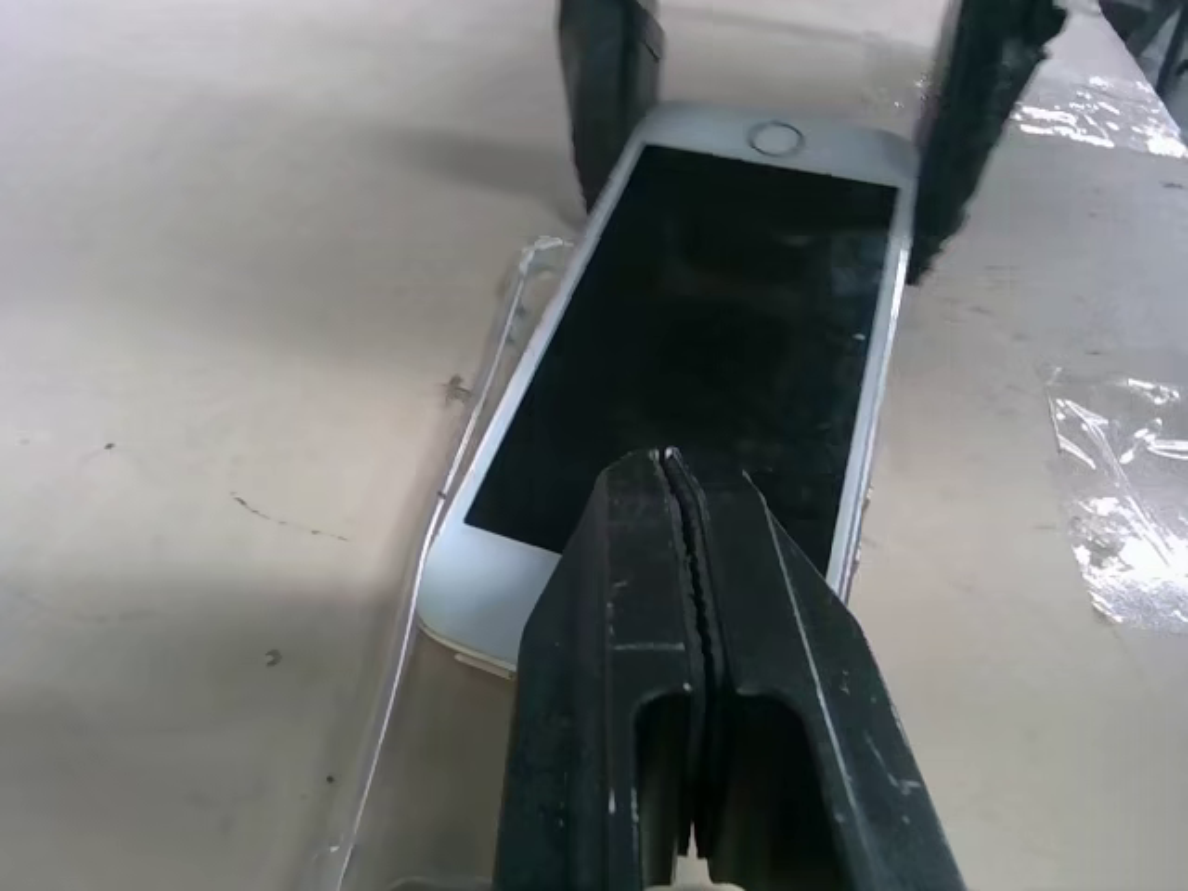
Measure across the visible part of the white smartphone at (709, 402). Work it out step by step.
Real size ≈ 5.6 cm
Endpoints: (516, 368), (873, 431)
Apparent size = sqrt((873 - 516)^2 + (431 - 368)^2) = 363 px
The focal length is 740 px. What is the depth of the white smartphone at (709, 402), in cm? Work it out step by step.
Depth = focal length * real size / apparent size = 740 * 5.6 / 363 = 11.4 cm
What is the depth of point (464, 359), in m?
0.128
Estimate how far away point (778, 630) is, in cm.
6.2
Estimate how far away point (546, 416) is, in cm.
11.1
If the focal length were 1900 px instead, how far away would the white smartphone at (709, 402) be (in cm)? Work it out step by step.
Depth = focal length * real size / apparent size = 1900 * 5.6 / 363 = 29.3 cm
